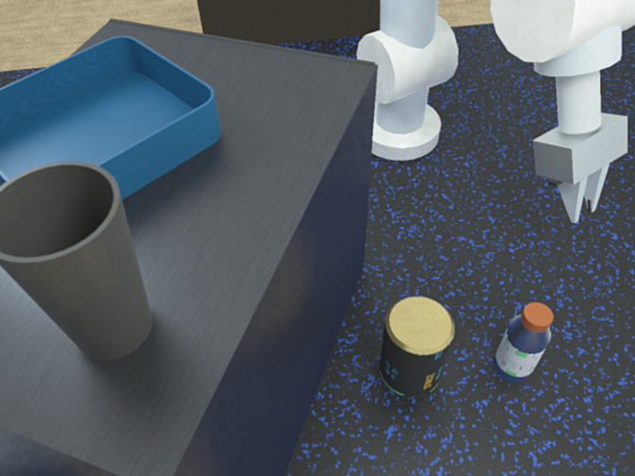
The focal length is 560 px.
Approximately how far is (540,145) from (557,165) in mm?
28

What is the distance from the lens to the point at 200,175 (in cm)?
45.9

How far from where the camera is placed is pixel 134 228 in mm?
423

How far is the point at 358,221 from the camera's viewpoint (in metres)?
0.67

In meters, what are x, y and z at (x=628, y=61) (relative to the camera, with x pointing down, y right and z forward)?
(-0.343, 0.606, 1.116)

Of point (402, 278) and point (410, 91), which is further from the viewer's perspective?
point (410, 91)

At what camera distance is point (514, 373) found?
66.8 centimetres

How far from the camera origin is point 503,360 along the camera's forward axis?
0.67 meters

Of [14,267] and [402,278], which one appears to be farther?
[402,278]

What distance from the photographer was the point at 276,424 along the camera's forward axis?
0.52 m

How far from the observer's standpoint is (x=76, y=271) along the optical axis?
273 mm

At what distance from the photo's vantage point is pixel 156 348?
13.98 inches

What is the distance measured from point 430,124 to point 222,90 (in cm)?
50.2

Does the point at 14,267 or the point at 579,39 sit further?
the point at 579,39

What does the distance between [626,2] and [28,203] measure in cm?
53.1

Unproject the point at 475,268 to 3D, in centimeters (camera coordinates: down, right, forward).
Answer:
(4.3, 22.1, 79.5)

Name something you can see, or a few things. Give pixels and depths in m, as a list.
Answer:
- cup (81, 274): 0.276 m
- tray (94, 116): 0.508 m
- bottle (523, 343): 0.623 m
- can (415, 345): 0.594 m

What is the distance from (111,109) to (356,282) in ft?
1.31
